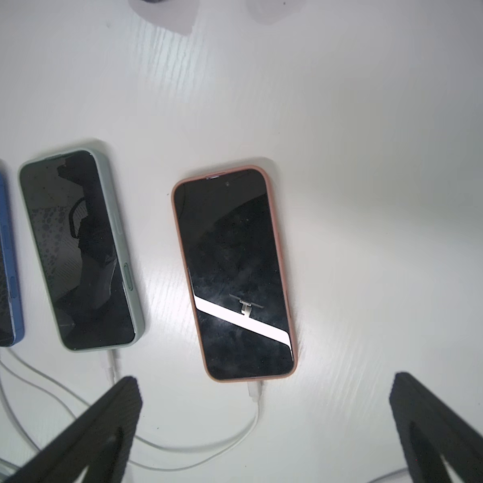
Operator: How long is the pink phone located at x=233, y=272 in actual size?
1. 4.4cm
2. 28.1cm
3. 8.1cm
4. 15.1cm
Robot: 4.
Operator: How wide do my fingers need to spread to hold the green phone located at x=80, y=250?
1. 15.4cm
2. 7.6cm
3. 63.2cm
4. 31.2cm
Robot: 2.
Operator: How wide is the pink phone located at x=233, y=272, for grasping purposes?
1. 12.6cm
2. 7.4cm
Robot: 2.
